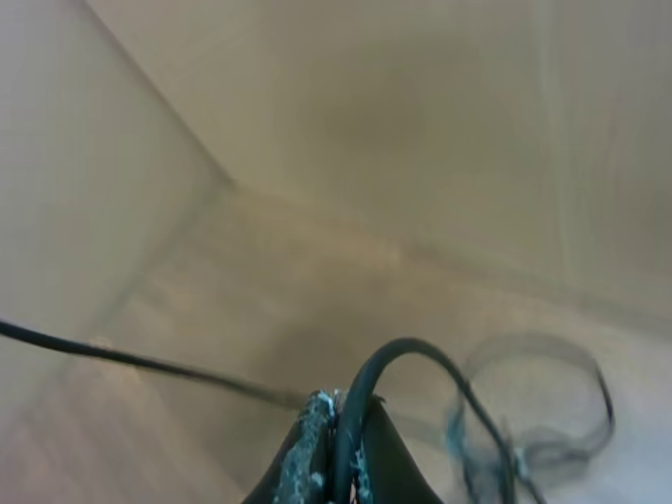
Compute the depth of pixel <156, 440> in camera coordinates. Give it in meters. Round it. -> That's 0.66 m.
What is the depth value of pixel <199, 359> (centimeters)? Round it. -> I'd say 72 cm.
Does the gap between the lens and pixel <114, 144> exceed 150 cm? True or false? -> false
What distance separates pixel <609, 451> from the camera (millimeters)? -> 404 mm.
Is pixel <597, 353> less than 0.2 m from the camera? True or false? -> false
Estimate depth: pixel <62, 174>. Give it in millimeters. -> I'd say 764 mm.
